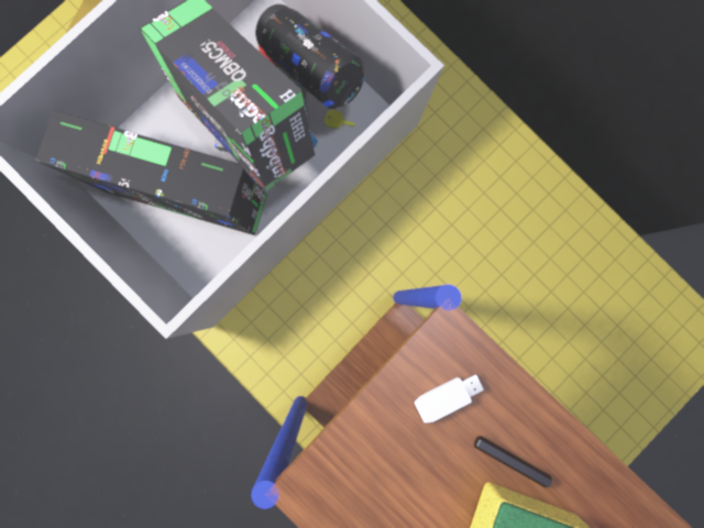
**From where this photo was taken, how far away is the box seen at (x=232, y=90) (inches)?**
16.2

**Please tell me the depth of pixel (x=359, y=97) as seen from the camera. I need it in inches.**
26.0

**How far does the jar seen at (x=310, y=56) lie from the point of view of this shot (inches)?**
19.6

